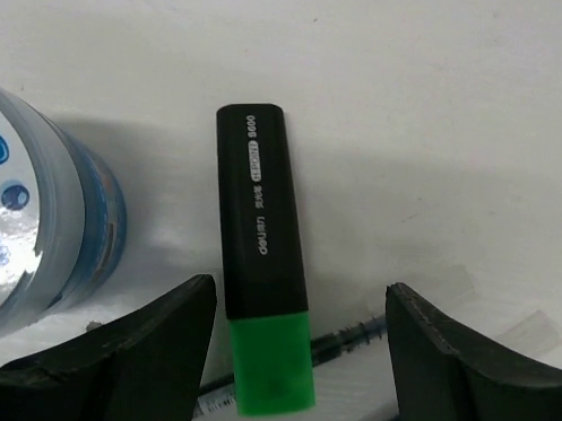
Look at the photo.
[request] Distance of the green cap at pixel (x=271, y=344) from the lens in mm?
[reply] 144 millimetres
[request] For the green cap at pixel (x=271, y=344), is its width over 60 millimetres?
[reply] nope
